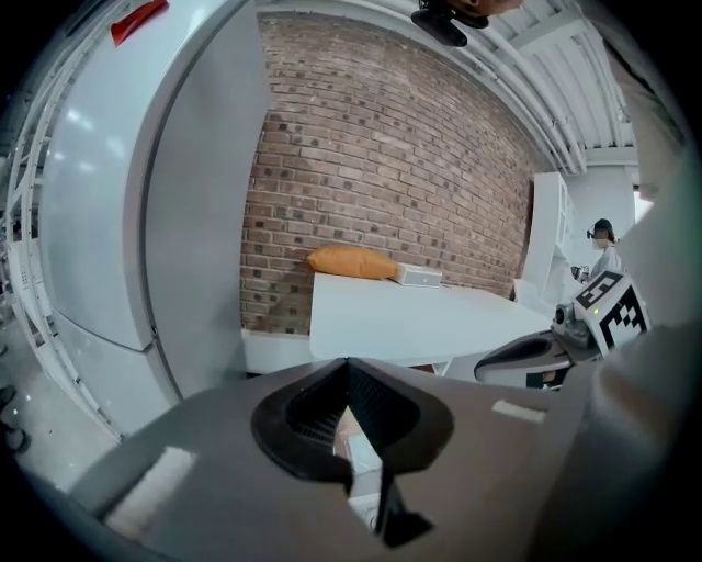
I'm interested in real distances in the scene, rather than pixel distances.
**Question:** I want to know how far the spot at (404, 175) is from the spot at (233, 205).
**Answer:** roughly 31.6 inches

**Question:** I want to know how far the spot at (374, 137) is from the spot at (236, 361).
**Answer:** roughly 51.3 inches

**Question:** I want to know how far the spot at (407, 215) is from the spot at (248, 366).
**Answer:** roughly 48.9 inches

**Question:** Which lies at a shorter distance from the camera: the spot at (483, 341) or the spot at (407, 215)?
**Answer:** the spot at (483, 341)

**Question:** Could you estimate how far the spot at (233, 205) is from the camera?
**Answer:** roughly 19.3 inches

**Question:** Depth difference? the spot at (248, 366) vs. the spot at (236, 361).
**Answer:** roughly 6.1 inches

